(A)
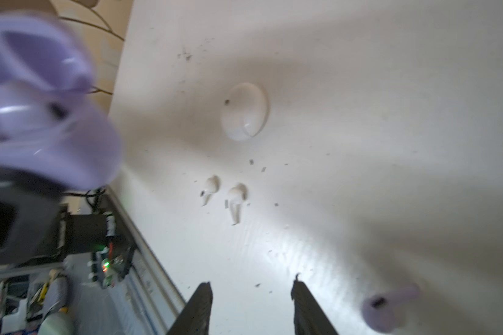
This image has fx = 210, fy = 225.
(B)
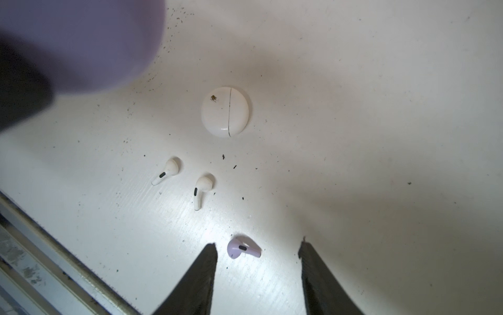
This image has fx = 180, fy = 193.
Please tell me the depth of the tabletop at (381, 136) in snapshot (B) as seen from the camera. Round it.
18 cm
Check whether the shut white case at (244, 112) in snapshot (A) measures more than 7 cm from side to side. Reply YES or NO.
NO
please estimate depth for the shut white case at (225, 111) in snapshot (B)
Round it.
17 cm
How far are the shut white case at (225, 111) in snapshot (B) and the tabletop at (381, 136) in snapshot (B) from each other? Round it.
16 cm
